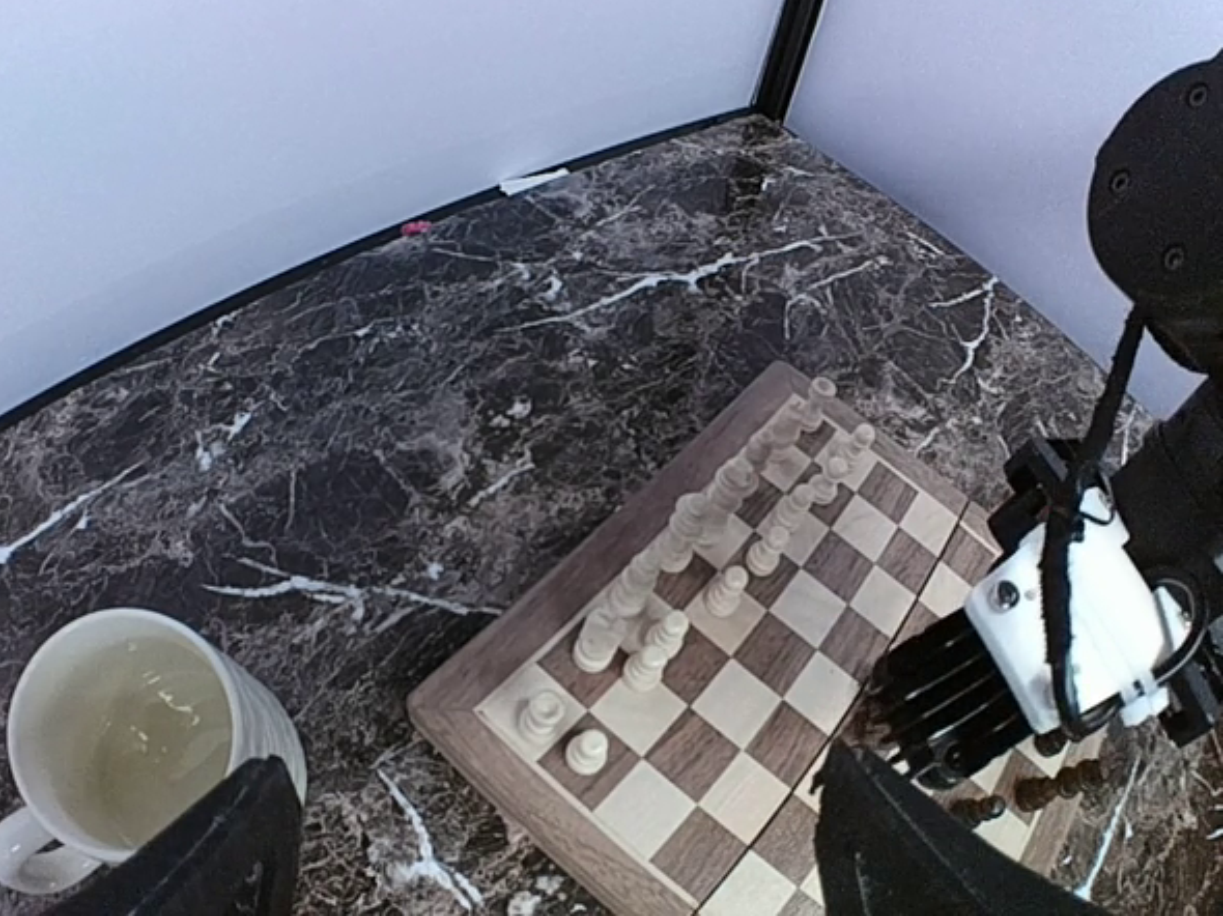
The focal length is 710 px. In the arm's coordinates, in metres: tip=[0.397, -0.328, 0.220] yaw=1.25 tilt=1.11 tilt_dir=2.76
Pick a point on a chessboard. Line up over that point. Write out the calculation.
Chessboard: pixel (695, 821)
Where the gripper would land: (498, 876)
Gap right in the picture ≈ 0.076 m
Gap up in the picture ≈ 0.019 m
Picture right, in the arm's axes = (cos(yaw), sin(yaw)) = (cos(1.25), sin(1.25)) = (0.315, 0.949)
Picture up, in the arm's axes = (-sin(yaw), cos(yaw)) = (-0.949, 0.315)
Move = gap right × picture right + gap up × picture up = 0.076 × (0.315, 0.949) + 0.019 × (-0.949, 0.315) = (0.006, 0.078) m
Goal = tip + move = (0.397, -0.328) + (0.006, 0.078) = (0.403, -0.250) m
Distance to move = √(0.006² + 0.078²) = 0.078 m
Already lined up (within 0.02 m)? 0.078 ≥ 0.02, so no
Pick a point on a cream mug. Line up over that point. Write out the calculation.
Cream mug: pixel (133, 718)
Where the gripper would land: (498, 876)
Gap right in the picture ≈ -0.158 m
Gap up in the picture ≈ 0.048 m
Picture right, in the arm's axes = (cos(yaw), sin(yaw)) = (cos(1.25), sin(1.25)) = (0.315, 0.949)
Picture up, in the arm's axes = (-sin(yaw), cos(yaw)) = (-0.949, 0.315)
Move = gap right × picture right + gap up × picture up = -0.158 × (0.315, 0.949) + 0.048 × (-0.949, 0.315) = (-0.095, -0.135) m
Goal = tip + move = (0.397, -0.328) + (-0.095, -0.135) = (0.302, -0.463) m
Distance to move = √((-0.095)² + (-0.135)²) = 0.165 m
Already lined up (within 0.02 m)? 0.165 ≥ 0.02, so no
